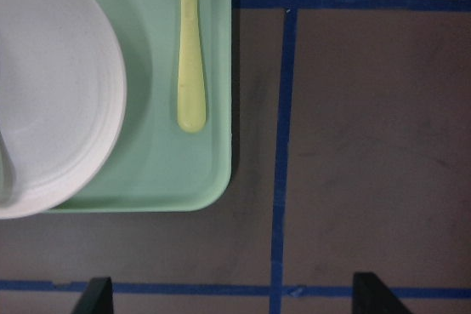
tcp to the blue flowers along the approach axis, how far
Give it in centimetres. I can't tell, because I don't see any blue flowers.
